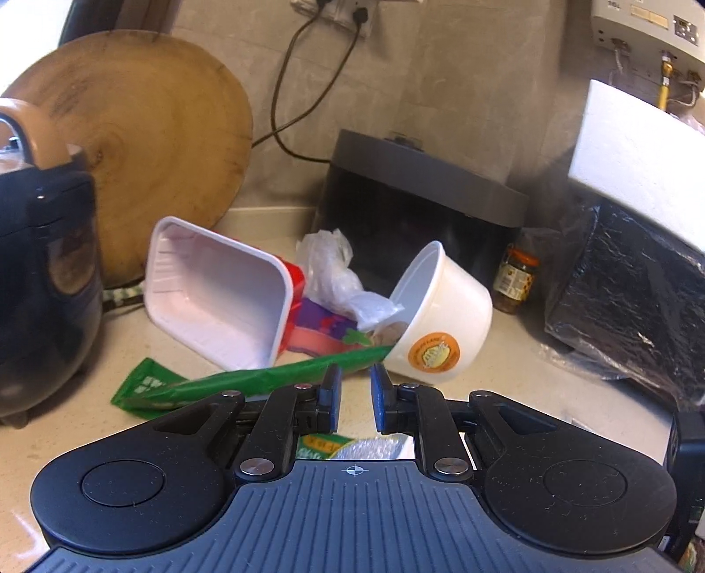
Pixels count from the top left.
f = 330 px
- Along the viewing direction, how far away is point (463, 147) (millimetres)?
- The depth is 646 mm.
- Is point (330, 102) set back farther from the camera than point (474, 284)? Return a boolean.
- True
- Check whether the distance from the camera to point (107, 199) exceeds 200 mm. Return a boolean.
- True
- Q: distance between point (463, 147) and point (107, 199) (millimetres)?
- That's roughly 668 mm.
